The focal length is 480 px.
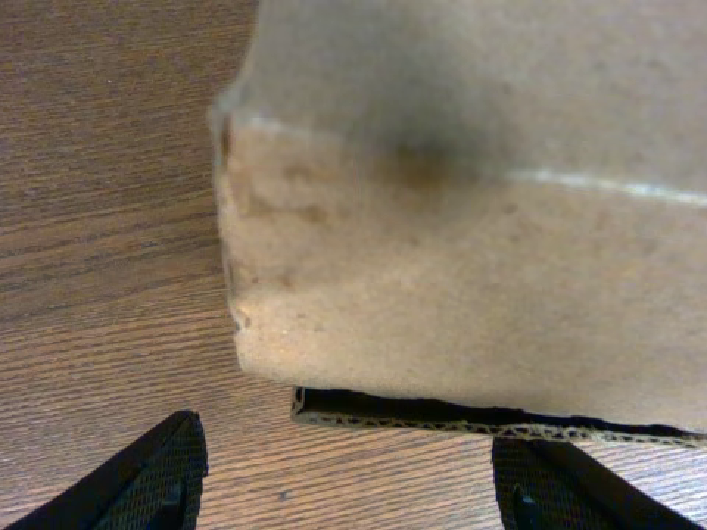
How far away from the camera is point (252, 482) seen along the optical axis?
14.8 centimetres

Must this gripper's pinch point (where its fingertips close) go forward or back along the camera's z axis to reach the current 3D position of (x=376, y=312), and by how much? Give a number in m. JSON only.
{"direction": "back", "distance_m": 0.036}

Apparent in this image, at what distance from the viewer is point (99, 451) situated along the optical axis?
0.478ft

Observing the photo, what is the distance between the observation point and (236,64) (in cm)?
17.9

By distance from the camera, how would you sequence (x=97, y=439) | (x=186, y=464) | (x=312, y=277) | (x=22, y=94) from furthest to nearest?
(x=22, y=94) > (x=97, y=439) > (x=186, y=464) > (x=312, y=277)

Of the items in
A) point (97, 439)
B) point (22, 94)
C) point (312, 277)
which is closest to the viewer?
point (312, 277)

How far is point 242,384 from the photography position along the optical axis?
6.07 inches

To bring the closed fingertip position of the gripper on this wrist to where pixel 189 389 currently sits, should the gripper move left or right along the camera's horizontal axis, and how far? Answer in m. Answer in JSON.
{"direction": "left", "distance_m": 0.052}

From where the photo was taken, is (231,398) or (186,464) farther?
(231,398)

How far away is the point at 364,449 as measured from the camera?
15.3 cm

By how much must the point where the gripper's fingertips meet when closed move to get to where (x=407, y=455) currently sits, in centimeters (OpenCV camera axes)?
(1.8, 2.8, 5.9)

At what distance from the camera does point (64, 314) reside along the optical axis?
154mm

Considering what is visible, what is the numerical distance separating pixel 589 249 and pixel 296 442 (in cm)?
12.5

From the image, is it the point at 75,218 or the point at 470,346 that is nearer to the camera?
the point at 470,346

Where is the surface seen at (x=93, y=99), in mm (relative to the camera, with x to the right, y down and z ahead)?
(-93, -59, 171)

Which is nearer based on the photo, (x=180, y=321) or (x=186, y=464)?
(x=186, y=464)

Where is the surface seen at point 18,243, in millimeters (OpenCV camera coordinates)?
(-111, -7, 157)

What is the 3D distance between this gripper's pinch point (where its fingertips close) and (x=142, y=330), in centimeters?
9.1

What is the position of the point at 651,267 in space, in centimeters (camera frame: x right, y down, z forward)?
(3.1, 0.0, 5.0)

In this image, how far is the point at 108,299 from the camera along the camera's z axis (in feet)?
0.512

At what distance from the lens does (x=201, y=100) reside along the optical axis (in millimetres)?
175

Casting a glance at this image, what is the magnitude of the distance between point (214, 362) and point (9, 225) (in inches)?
3.25

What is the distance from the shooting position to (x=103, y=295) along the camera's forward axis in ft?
0.512

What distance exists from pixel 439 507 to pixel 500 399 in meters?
0.100

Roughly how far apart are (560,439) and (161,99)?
16.7cm

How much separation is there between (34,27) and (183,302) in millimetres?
119

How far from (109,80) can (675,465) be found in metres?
0.241
